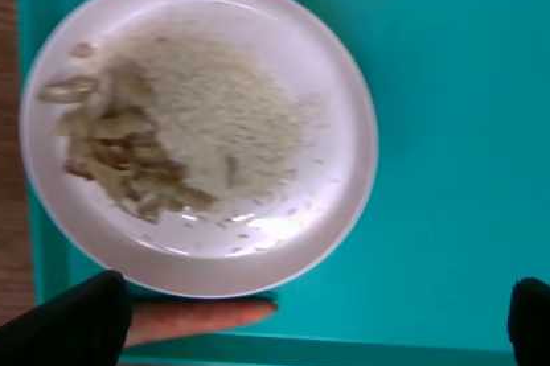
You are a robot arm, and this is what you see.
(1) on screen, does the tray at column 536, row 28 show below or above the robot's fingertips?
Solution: The tray at column 536, row 28 appears above the robot's fingertips in the image.
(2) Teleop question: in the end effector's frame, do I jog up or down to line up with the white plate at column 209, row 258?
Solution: It's down.
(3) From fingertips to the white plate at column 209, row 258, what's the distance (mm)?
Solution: It's 194 mm.
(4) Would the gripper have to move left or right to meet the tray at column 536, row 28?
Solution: From what I can see, right.
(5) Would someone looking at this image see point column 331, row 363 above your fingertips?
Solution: No.
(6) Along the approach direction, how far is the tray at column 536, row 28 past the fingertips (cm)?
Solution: Around 17.9 cm forward.
